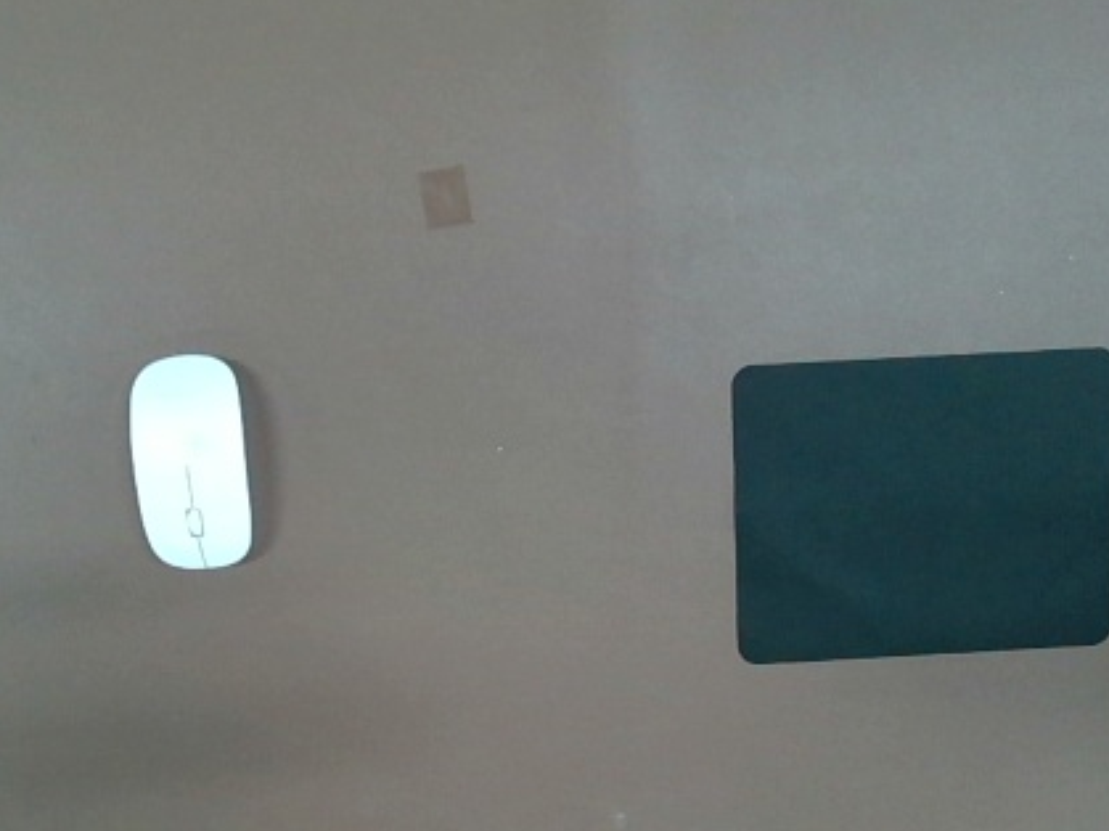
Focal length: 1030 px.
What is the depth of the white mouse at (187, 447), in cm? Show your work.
Real size ≈ 11.1 cm
Edges: (179, 355), (198, 566)
Size in pixels = √((198 - 179)² + (566 - 355)²) = 212 px
Distance = focal length · real size / size in pixels = 1030 · 11.1 / 212 = 53.9 cm
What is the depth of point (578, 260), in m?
0.529
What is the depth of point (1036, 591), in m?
0.555
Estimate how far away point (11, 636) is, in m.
0.558
